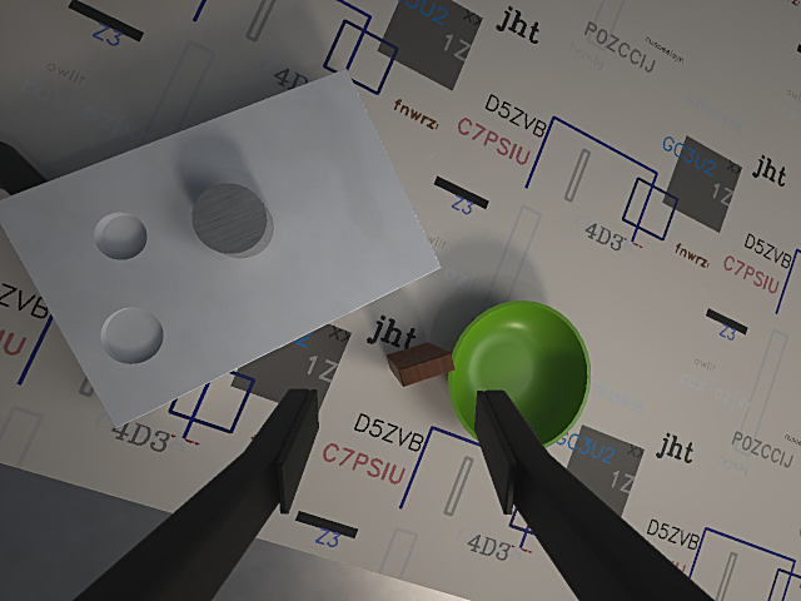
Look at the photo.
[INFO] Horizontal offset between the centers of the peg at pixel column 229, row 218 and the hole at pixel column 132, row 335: 0.086 m
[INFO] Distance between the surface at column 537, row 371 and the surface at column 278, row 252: 0.211 m
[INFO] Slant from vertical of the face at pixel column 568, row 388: 36°
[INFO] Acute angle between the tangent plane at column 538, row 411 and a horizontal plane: 38°
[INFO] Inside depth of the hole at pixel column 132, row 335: 0.004 m
